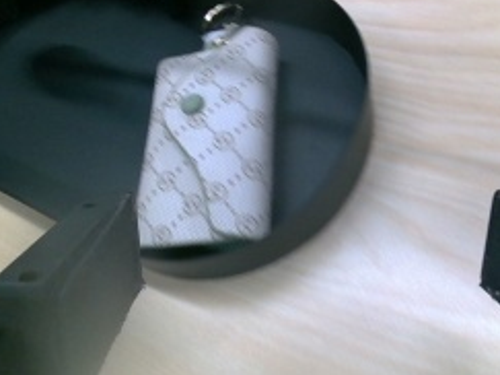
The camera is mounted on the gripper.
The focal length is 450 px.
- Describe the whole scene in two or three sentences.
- A pale patterned pouch with a metal ring at its top lies in a dark, curved-edged tray. The tray sits on a light surface with a wood-like grain. Dark parts, likely the gripper's jaws, show at the left and right edges.
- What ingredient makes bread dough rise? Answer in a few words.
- Usually yeast
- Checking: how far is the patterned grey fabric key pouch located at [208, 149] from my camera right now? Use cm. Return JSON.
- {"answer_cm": 18.6}
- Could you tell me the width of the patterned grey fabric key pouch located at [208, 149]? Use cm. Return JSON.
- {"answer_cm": 5.9}
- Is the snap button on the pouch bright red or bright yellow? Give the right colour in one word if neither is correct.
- Green
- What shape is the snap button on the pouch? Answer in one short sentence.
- The snap button is round.
